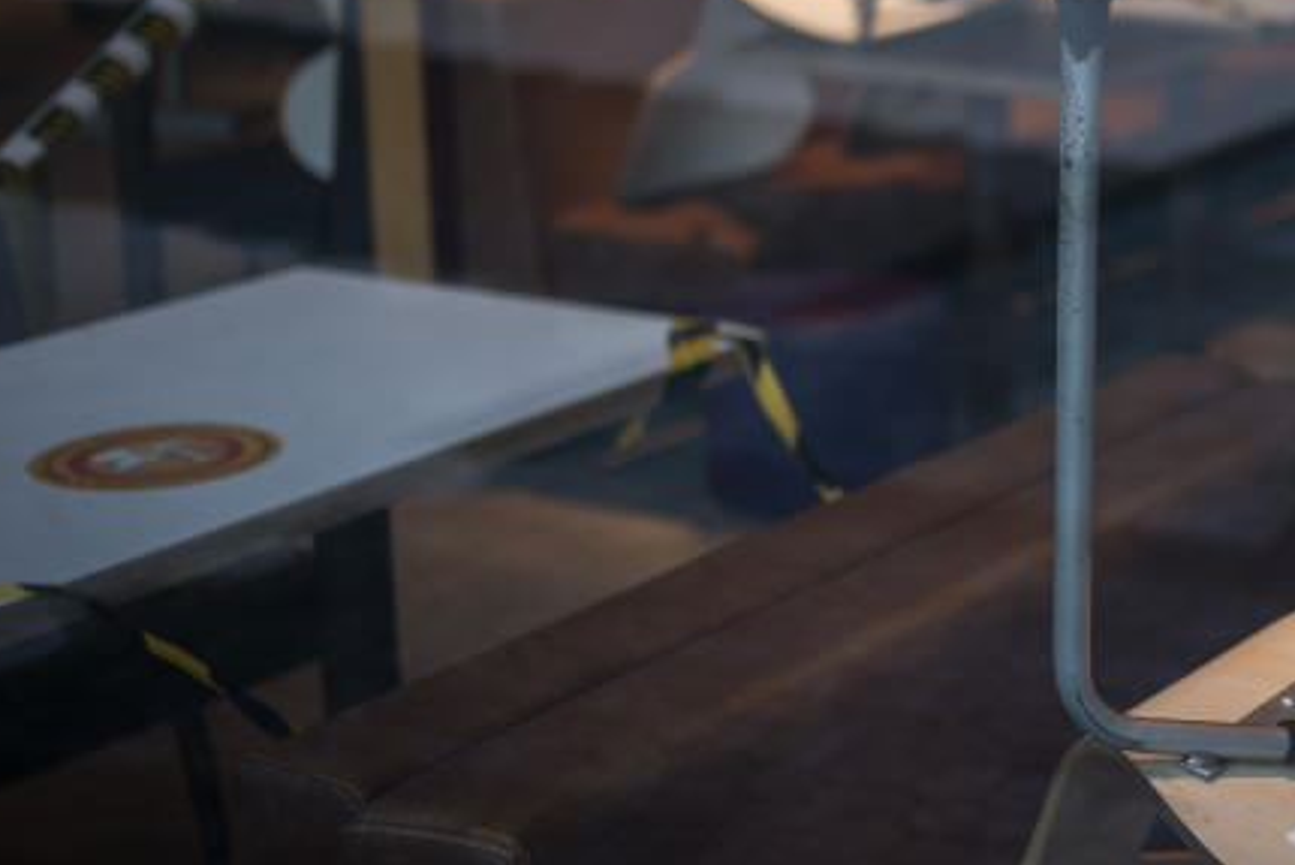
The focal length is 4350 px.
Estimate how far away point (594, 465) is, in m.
3.44
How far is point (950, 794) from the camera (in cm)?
284.6
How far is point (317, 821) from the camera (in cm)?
263.6
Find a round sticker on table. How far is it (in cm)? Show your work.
Pixel: (155, 456)
Edge pixels: (28, 468), (275, 444)
Size in pixels = sqrt((275 - 28)^2 + (468 - 444)^2) = 248 px
Real size: about 17.2 cm
Depth = focal length * real size / size in pixels = 4350 * 17.2 / 248 = 301.7 cm
